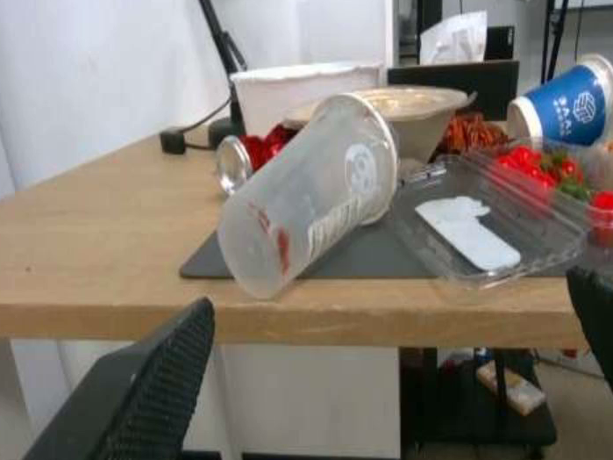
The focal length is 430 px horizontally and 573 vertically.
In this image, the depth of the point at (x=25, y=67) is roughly 98.5cm.
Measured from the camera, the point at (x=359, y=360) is 100.8cm away.
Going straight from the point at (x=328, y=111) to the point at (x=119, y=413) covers 27.6cm.
